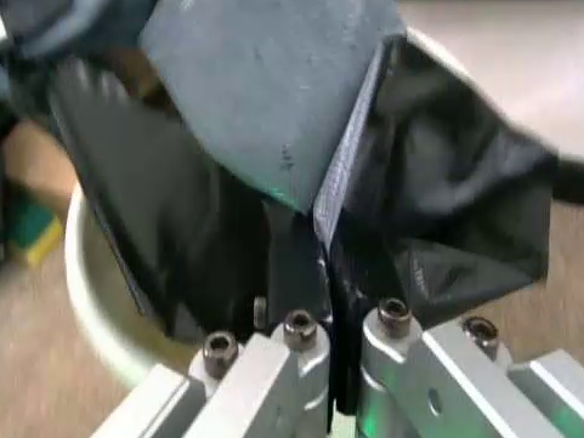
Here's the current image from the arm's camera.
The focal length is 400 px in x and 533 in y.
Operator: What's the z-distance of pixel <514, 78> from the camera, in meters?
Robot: 0.47
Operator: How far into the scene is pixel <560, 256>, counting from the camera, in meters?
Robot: 0.49
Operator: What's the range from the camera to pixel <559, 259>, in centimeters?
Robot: 49
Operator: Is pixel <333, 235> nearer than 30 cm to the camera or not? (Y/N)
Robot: Y
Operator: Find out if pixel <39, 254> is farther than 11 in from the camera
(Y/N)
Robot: Y
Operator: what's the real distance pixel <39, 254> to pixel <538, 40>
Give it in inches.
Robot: 28
